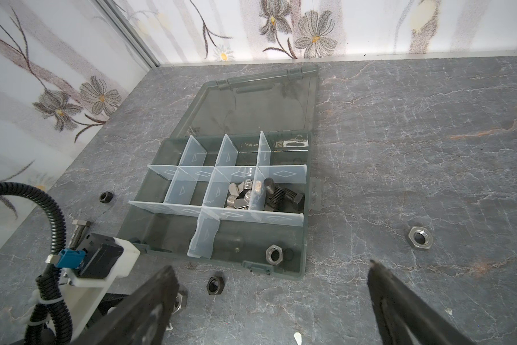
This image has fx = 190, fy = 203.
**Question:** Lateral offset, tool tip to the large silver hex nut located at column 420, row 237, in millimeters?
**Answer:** Best guess: 183 millimeters to the right.

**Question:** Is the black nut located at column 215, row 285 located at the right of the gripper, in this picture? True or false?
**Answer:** false

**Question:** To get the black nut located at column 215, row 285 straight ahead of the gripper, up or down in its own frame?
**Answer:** It's down.

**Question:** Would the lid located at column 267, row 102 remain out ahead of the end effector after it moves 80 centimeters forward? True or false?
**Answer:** false

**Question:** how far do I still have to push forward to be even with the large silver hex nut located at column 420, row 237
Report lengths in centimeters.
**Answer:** Around 11.2 centimeters to go.

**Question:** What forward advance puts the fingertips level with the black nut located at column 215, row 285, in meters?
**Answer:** Close to 0.115 meters.

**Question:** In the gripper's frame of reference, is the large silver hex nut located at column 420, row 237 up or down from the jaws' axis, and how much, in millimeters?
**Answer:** You'd move 93 millimeters down.

